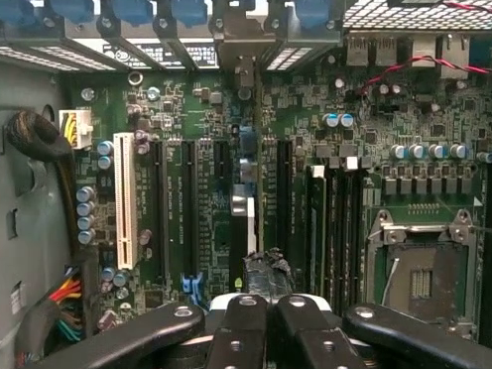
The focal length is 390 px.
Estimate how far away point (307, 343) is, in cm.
8.6
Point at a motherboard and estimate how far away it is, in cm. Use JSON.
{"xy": [364, 178], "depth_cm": 25.7}
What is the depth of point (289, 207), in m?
0.26
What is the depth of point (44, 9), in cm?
13.7
